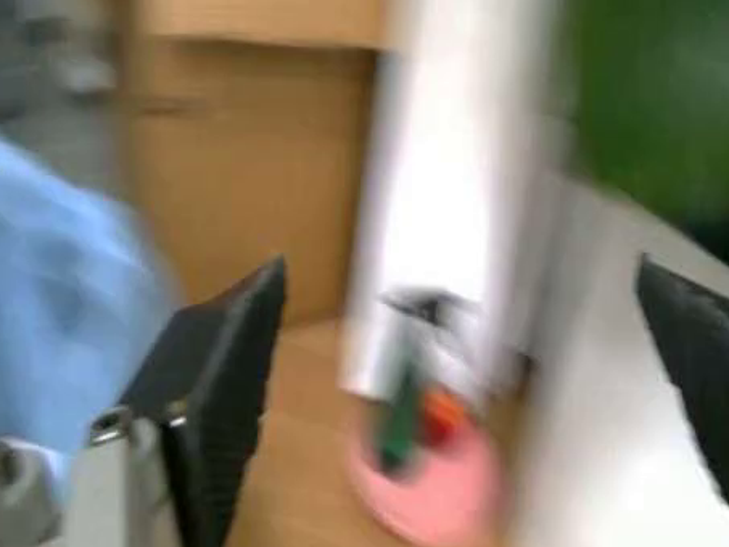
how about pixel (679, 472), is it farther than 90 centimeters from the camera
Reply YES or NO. NO
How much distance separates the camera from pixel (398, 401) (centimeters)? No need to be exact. Roughly 78 centimeters
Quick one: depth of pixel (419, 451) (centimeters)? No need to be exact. Roughly 77 centimeters
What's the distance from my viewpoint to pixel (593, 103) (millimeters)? Roughly 278 millimeters
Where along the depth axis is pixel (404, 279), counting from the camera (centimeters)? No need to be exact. Roughly 78 centimeters
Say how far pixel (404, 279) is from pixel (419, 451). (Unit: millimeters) Roughly 195 millimeters
